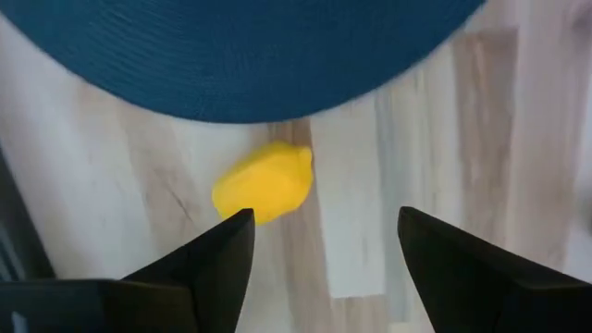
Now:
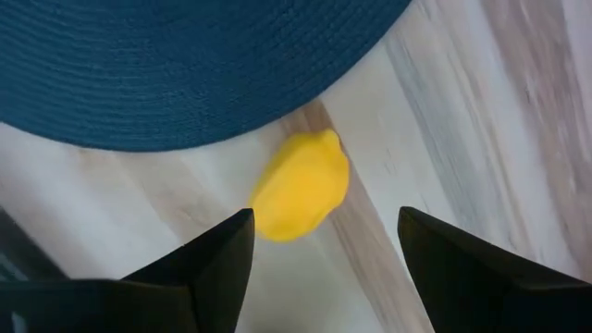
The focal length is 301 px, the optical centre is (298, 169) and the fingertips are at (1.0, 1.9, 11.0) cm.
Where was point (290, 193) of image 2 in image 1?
[256, 186]
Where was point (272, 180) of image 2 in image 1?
[245, 171]
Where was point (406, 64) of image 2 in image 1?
[387, 119]
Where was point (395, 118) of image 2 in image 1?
[363, 158]
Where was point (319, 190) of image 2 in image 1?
[281, 191]
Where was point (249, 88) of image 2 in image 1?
[254, 88]
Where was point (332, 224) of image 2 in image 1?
[281, 224]
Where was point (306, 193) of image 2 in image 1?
[269, 191]
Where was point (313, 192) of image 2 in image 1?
[275, 192]
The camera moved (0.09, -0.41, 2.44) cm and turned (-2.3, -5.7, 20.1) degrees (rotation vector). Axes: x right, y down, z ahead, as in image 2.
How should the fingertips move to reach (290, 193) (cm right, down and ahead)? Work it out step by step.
Match in image 1: (256, 186)
Lens distortion: small
Without the rotation = (256, 186) rotated by (2.3, 5.7, -20.1) degrees = (292, 182)
Shift in y = 182 − 193 = -11 px
Pixels from centre = 182 − 169 = 13 px
Depth = (focal length × move down − pixels from centre × move ahead) ÷ shift = (301 × (-0.41) − 13 × 2.44) ÷ (-11) = (-123.41 − 31.72) ÷ (-11) = -155.13 ÷ (-11) = 14.1 cm
Right of the camera = (x − centre x) × depth ÷ focal length = (290 − 298) × 14.1 ÷ 301 = -0.4 cm
Down from the camera = (y − centre y) × depth ÷ focal length = (193 − 169) × 14.1 ÷ 301 = 1.1 cm
From the fingertips = (right, down, depth) − fingertips = (-0.4, 1.1, 14.1) − (1.0, 1.9, 11.0) = (-1.4, -0.8, 3.1) cm
Between the fingers? no
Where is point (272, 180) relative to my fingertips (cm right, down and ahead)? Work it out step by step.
Match in image 1: (245, 171)
Lens distortion: small
Without the rotation = (245, 171) rotated by (2.3, 5.7, -20.1) degrees = (277, 172)
Shift in y = 172 − 180 = -8 px, too small to triangulate
Depth by eye ≈ 14.7 cm
Right of the camera = (x − centre x) × depth ÷ focal length = (272 − 298) × 14.7 ÷ 301 = -1.3 cm
Down from the camera = (y − centre y) × depth ÷ focal length = (180 − 169) × 14.7 ÷ 301 = 0.5 cm
From the fingertips = (right, down, depth) − fingertips = (-1.3, 0.5, 14.7) − (1.0, 1.9, 11.0) = (-2.3, -1.4, 3.7) cm
Between the fingers? no
